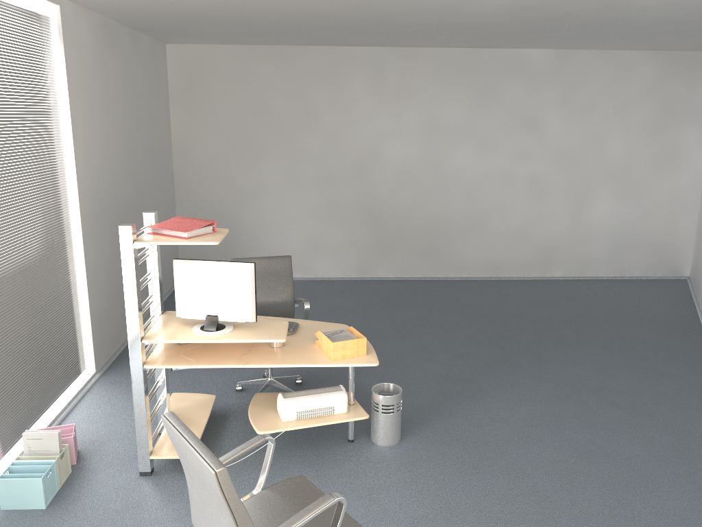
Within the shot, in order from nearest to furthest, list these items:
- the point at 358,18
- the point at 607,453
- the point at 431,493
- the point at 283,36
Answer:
the point at 431,493
the point at 607,453
the point at 358,18
the point at 283,36

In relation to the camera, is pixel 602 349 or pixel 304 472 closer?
pixel 304 472

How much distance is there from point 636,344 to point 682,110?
12.1 ft

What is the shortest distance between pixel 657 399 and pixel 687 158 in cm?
453

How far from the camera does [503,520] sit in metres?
3.37

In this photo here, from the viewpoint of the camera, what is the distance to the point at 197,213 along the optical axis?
7942 millimetres

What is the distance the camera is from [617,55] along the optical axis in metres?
7.70

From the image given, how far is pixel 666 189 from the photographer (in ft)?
26.7

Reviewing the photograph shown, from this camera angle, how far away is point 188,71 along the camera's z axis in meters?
7.52

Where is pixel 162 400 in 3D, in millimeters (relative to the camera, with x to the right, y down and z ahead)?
(-1285, 930, 4136)

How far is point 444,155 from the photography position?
7.90m

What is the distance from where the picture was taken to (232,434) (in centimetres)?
425

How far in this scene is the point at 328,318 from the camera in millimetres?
6683

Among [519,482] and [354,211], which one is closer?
[519,482]

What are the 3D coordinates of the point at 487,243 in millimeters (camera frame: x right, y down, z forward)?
(1839, -273, 8214)

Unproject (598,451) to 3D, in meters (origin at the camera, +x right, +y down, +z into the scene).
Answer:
(1.66, 1.26, 4.08)

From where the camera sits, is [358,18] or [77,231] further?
[358,18]

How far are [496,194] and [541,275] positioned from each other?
132 centimetres

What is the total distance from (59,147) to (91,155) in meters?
0.45

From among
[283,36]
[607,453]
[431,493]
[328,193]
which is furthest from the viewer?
[328,193]

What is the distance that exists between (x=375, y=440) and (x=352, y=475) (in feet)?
1.33

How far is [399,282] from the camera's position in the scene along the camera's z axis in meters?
8.13

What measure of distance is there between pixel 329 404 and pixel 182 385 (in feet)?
5.49
